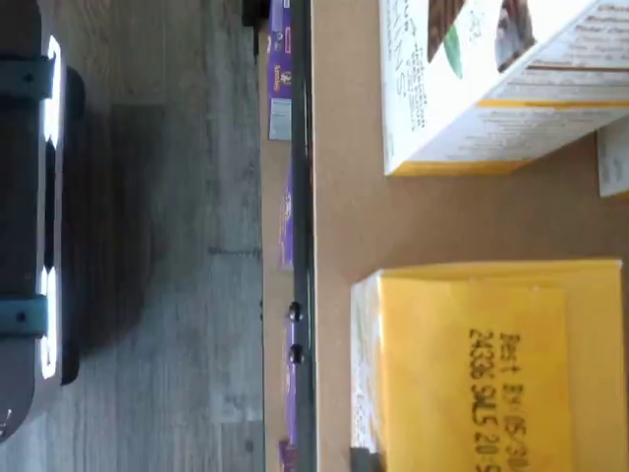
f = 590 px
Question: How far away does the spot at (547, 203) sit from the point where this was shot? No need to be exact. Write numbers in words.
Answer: Ten inches.

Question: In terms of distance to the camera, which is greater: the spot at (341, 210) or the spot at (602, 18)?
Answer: The spot at (341, 210).

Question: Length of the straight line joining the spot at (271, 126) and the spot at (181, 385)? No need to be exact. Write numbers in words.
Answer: Seventeen inches.

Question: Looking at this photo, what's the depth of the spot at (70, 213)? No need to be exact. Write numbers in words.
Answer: Thirty-seven inches.

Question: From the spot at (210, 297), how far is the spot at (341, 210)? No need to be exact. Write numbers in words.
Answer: Twenty-nine inches.

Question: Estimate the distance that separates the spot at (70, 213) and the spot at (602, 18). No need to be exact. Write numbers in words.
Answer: Thirty-seven inches.

